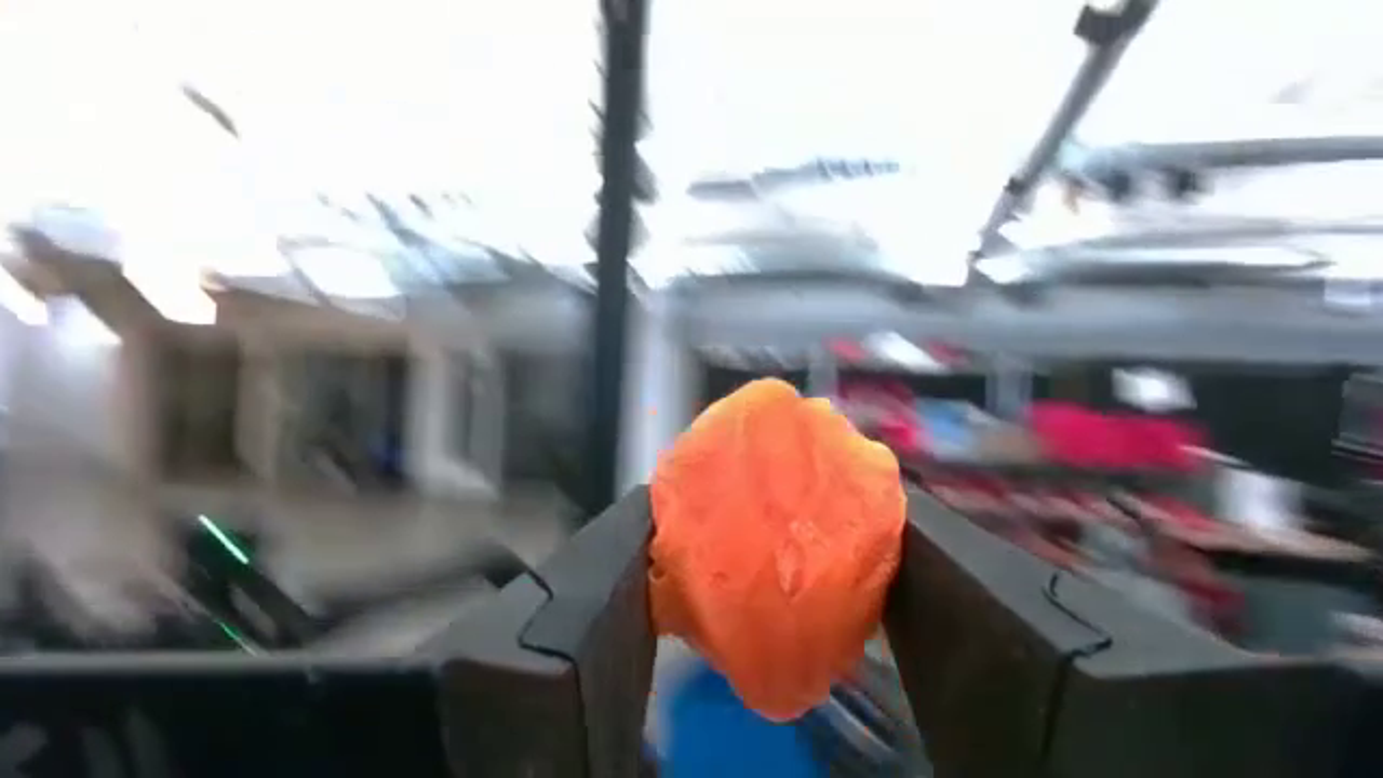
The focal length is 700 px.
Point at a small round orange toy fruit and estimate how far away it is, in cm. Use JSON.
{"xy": [781, 504], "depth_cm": 8.7}
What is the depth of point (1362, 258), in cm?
413.7
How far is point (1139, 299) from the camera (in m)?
4.46
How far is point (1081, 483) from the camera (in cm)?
194.2
